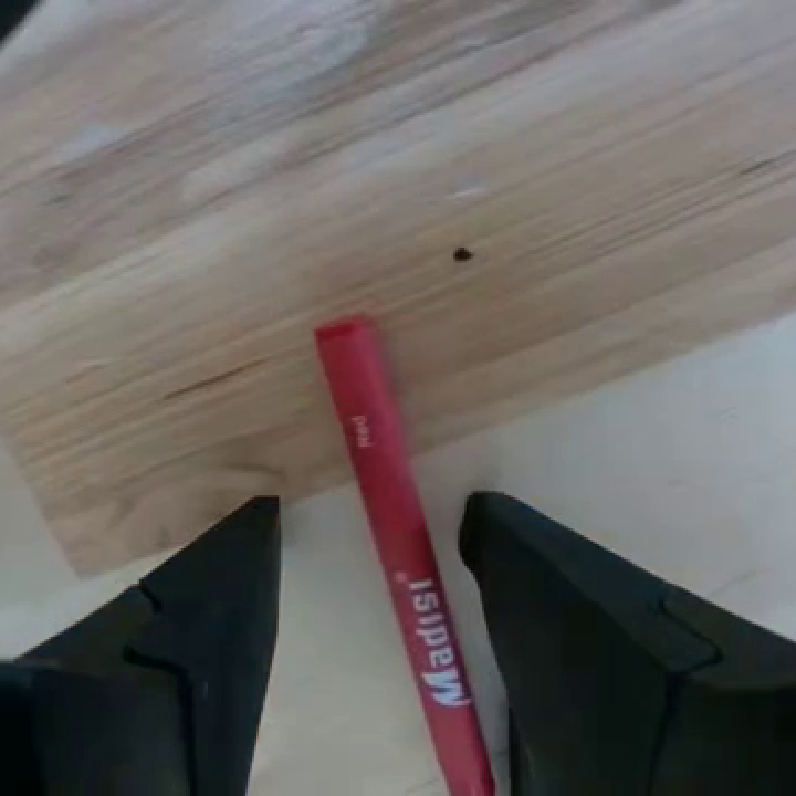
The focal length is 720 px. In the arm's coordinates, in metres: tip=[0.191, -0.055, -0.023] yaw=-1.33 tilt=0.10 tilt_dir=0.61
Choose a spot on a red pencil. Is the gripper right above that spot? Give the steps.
Red pencil: at (370, 441)
Where the gripper would land: (385, 529)
Offset right in the picture ≈ -0.004 m
Offset up in the picture ≈ 0.018 m
Picture right, in the arm's axes = (cos(yaw), sin(yaw)) = (cos(-1.33), sin(-1.33)) = (0.238, -0.971)
Picture up, in the arm's axes = (-sin(yaw), cos(yaw)) = (0.971, 0.238)
Move = offset right * picture right + offset up * picture up = -0.004 * (0.238, -0.971) + 0.018 * (0.971, 0.238) = (0.017, 0.008) m
Goal = tip + move = (0.191, -0.055) + (0.017, 0.008) = (0.208, -0.047) m
Distance to move = sqrt(0.017^2 + 0.008^2) = 0.019 m
Lined up (within 0.02 m)? 0.019 < 0.02, so yes
